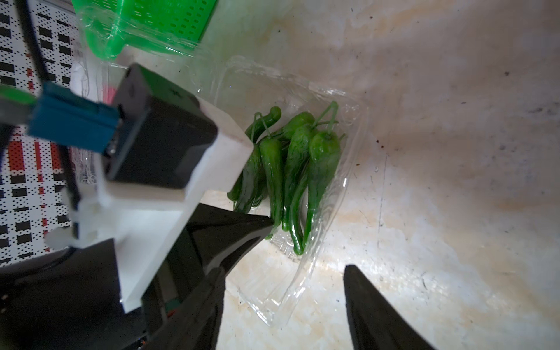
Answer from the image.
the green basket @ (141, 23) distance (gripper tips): 26.6 cm
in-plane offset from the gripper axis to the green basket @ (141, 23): left 14.7 cm / up 12.6 cm
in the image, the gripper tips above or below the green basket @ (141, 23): below
